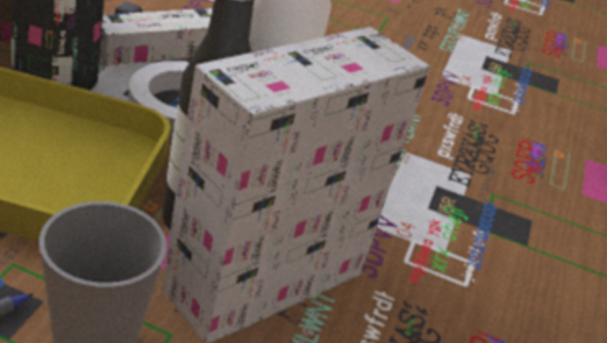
Query: Which is at a greater distance from the camera, the point at x=604, y=97 or the box at x=286, y=174?
A) the box at x=286, y=174
B) the point at x=604, y=97
Result: B
Query: please estimate depth for the point at x=189, y=82
A) 519.7 cm
B) 125.9 cm
C) 255.7 cm
D) 61.9 cm
Result: D
Query: how far between the box at x=286, y=174 and the point at x=187, y=212
A) 8.0 cm
B) 2.2 cm
C) 4.2 cm
Result: A
Query: What's the depth of the point at x=87, y=310 in this frame?
A) 51.4 cm
B) 25.2 cm
Result: A
Query: Order the point at x=28, y=164 and the point at x=205, y=81 by distance to the camera: which is closest?
A) the point at x=28, y=164
B) the point at x=205, y=81
Result: B
Query: Camera-to-point at x=187, y=212 range?
A) 344.1 cm
B) 189.9 cm
C) 57.8 cm
D) 104.8 cm
Result: C
